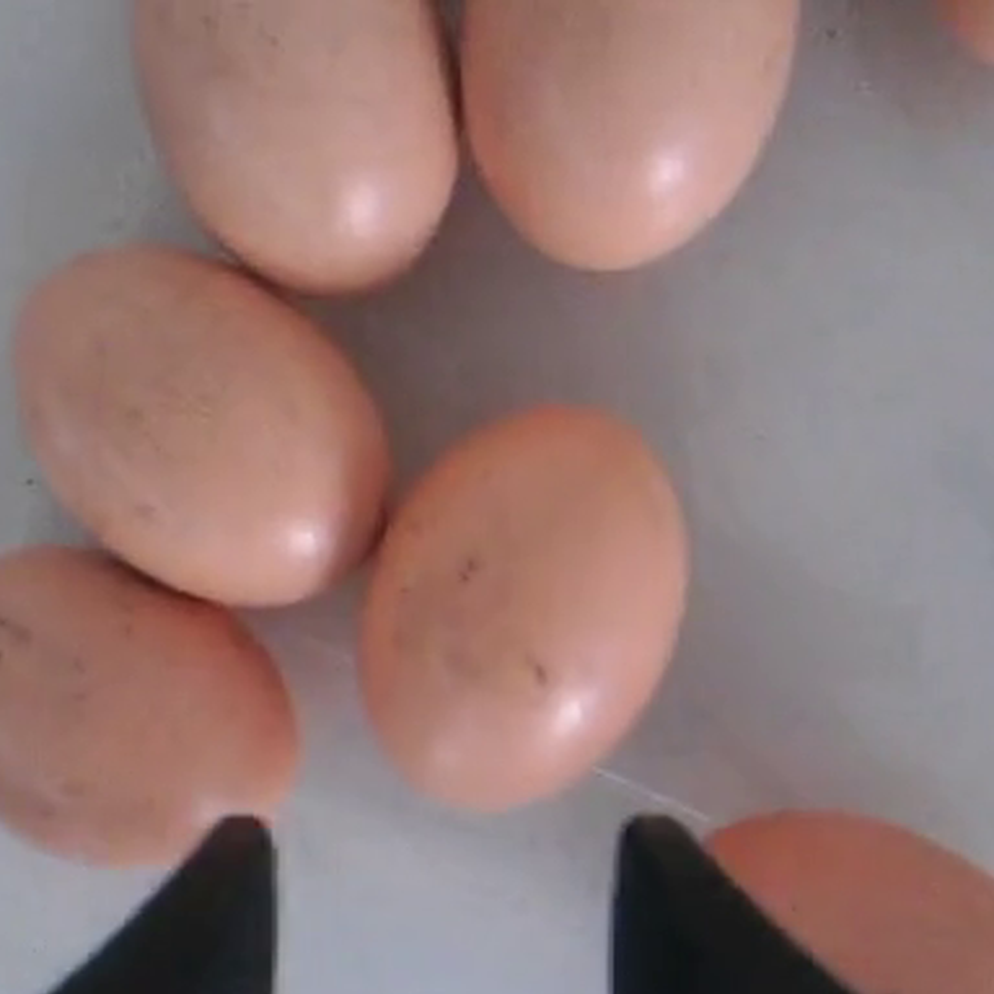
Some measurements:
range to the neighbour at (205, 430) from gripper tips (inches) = 3
